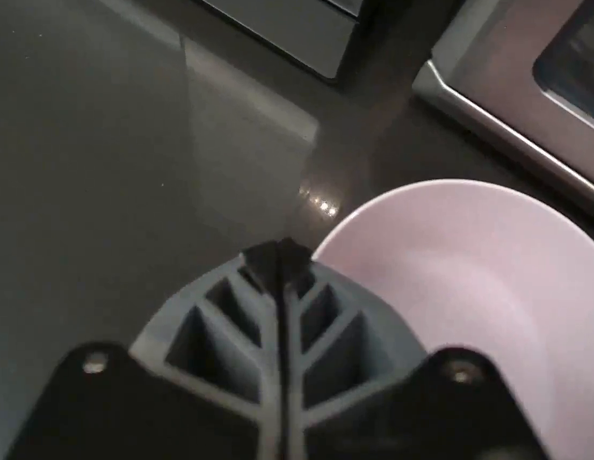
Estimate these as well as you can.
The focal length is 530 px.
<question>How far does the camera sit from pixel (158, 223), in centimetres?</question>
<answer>20.3 centimetres</answer>
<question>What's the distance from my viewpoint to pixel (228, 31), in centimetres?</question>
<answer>23.4 centimetres</answer>
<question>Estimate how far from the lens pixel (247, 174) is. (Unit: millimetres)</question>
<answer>214 millimetres</answer>
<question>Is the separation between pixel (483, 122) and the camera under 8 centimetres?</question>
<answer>nope</answer>
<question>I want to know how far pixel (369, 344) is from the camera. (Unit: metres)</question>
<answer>0.092 metres</answer>
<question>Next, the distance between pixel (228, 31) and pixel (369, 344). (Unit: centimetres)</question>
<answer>18.6 centimetres</answer>
